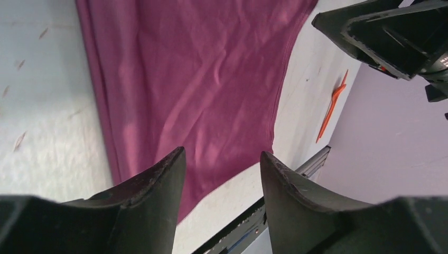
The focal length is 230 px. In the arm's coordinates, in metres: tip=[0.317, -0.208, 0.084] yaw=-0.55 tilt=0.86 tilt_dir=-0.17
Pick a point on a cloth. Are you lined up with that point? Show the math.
Cloth: pixel (188, 56)
Going straight down, the gripper lands at: (160, 117)
Error right in the image ≈ 0.035 m
Error up in the image ≈ 0.042 m
Image right, in the arm's axes = (cos(yaw), sin(yaw)) = (cos(-0.55), sin(-0.55)) = (0.853, -0.523)
Image up, in the arm's axes = (-sin(yaw), cos(yaw)) = (0.523, 0.853)
Move = error right × image right + error up × image up = 0.035 × (0.853, -0.523) + 0.042 × (0.523, 0.853) = (0.052, 0.018) m
Target = tip + move = (0.317, -0.208) + (0.052, 0.018) = (0.369, -0.190) m
Length of the move = √(0.052² + 0.018²) = 0.055 m
Lined up (within 0.02 m)? 0.055 ≥ 0.02, so no
